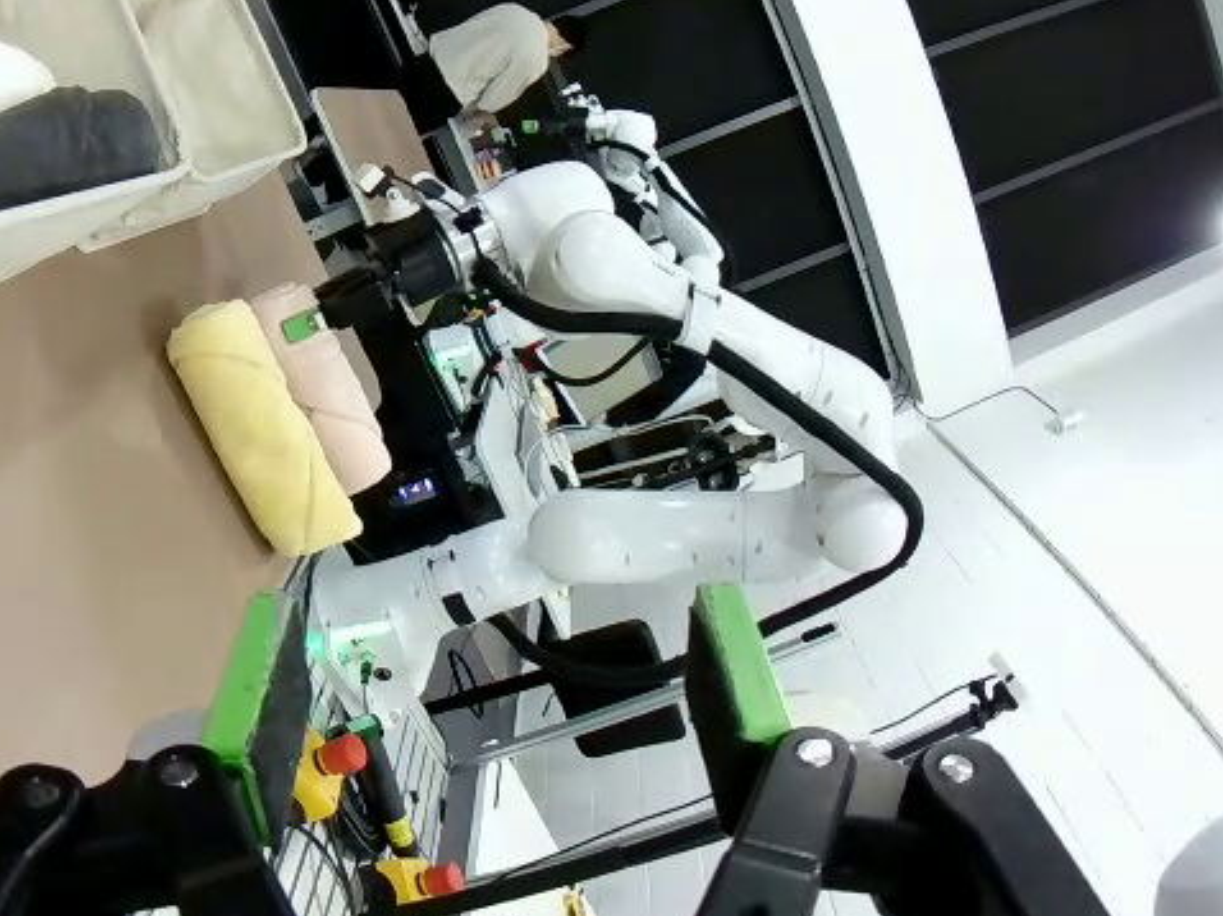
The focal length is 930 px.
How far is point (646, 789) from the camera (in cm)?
283.8
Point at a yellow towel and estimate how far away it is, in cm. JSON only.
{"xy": [264, 438], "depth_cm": 71.3}
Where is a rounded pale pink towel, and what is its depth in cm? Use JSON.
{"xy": [326, 387], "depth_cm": 87.5}
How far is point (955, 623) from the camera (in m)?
3.026
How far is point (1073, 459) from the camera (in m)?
3.466
